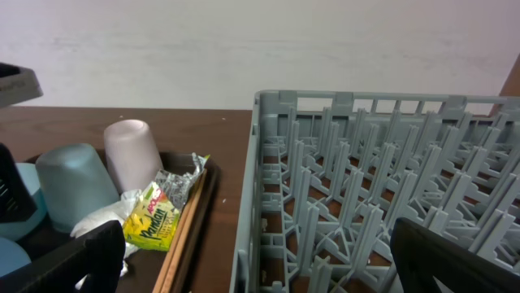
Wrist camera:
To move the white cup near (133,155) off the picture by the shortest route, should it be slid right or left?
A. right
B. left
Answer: B.
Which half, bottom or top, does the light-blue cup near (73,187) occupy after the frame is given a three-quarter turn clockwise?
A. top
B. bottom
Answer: B.
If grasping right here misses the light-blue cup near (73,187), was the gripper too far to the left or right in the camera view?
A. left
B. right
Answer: B.
